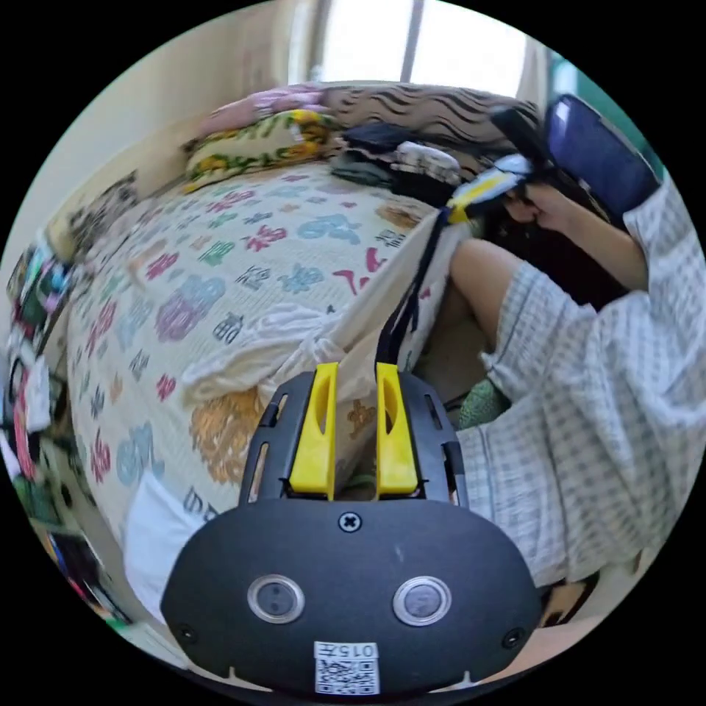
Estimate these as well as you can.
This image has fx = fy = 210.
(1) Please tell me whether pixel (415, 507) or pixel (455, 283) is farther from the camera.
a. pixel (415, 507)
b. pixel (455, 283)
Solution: b.
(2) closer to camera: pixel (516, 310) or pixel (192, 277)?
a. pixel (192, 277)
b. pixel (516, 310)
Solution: b.
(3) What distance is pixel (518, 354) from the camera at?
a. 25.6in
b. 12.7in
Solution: b.
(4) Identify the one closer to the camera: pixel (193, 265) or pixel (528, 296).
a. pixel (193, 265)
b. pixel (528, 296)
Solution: b.
